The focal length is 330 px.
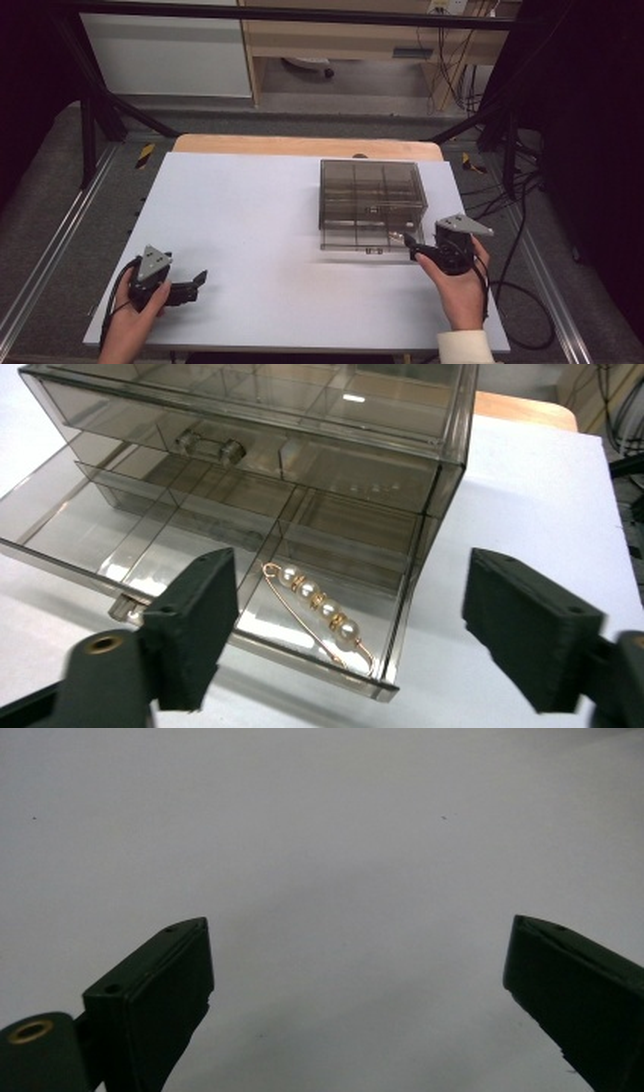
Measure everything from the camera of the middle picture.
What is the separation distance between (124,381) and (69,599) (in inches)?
5.45

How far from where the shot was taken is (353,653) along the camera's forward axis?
0.187 metres

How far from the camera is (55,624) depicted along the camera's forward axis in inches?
7.80

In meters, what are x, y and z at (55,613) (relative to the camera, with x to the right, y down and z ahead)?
(-0.164, 0.042, 0.202)

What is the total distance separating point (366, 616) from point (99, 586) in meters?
0.143

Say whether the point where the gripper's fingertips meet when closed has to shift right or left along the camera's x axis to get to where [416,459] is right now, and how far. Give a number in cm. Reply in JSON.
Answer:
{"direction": "right", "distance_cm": 3.0}

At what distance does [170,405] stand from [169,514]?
9.4cm

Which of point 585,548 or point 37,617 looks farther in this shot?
point 585,548

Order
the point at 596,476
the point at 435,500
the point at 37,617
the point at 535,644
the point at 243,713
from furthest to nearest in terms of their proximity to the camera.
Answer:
the point at 596,476
the point at 37,617
the point at 243,713
the point at 435,500
the point at 535,644

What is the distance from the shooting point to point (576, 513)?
25.4 cm

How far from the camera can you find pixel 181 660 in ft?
0.216

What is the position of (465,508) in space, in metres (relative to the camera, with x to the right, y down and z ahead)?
(0.112, -0.029, 0.256)

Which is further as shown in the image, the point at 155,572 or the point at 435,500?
the point at 155,572

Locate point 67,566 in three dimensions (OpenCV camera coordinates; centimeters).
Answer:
(-11.8, 1.0, 15.3)

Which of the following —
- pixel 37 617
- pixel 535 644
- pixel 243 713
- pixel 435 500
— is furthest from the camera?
pixel 37 617

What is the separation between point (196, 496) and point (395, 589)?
0.141 m

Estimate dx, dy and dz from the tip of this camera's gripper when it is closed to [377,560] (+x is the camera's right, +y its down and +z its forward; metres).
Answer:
(0.023, 0.002, 0.076)

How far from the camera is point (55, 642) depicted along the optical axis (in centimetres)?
19.1

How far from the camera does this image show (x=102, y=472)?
0.222m

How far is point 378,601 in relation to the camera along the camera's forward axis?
0.207m

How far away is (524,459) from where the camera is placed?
295mm

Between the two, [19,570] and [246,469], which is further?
[19,570]

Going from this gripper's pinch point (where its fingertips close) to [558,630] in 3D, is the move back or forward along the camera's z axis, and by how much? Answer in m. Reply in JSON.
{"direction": "back", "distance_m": 0.048}

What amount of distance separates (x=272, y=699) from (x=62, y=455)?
7.70 inches

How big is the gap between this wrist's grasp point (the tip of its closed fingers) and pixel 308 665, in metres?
0.045

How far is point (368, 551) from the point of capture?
0.187 metres

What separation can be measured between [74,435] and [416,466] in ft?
0.680
